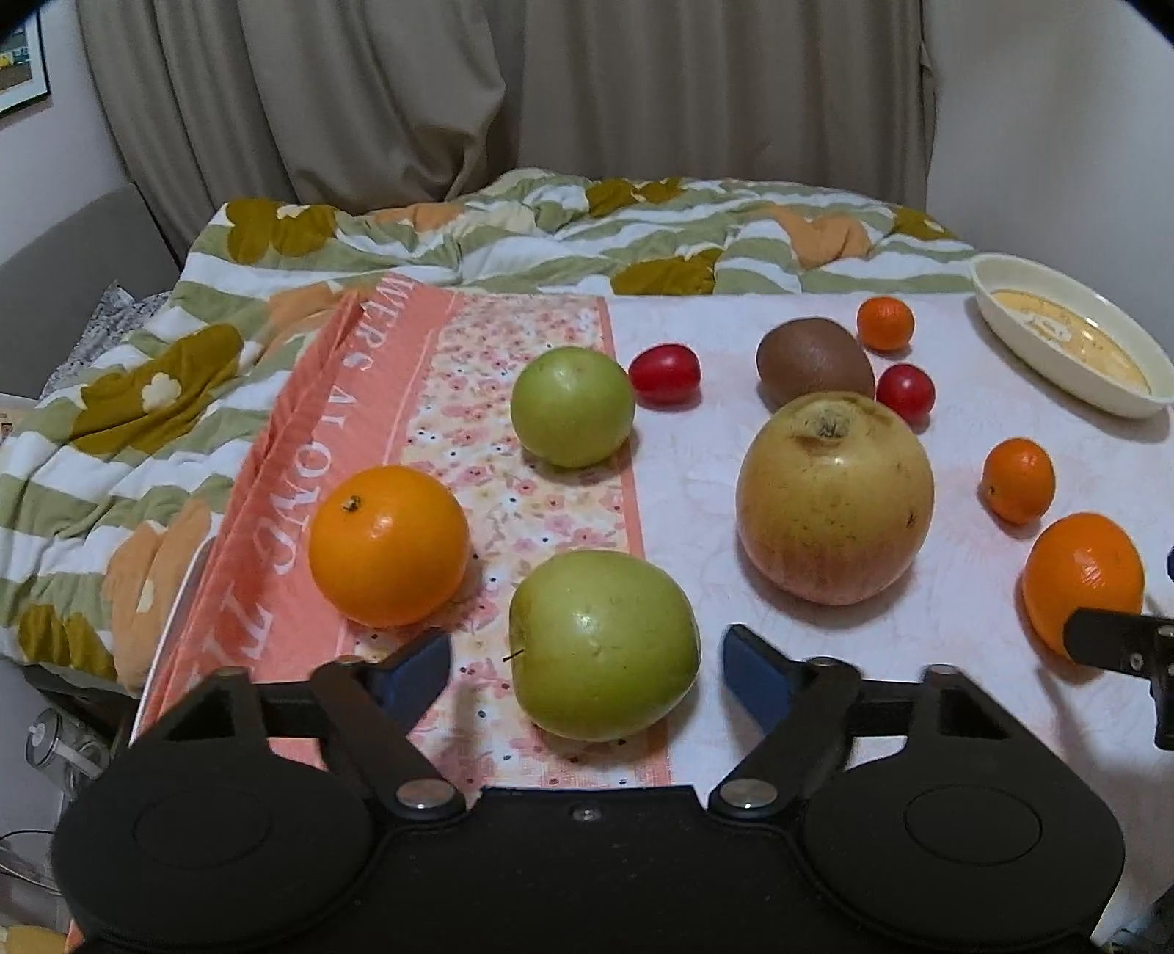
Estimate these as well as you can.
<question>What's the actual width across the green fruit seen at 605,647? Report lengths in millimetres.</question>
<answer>51 millimeters</answer>
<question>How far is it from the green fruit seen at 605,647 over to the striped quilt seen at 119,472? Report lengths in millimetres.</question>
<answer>809 millimeters</answer>
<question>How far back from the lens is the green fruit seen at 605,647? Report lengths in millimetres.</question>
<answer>133 millimeters</answer>
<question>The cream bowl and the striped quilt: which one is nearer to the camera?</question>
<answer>the cream bowl</answer>
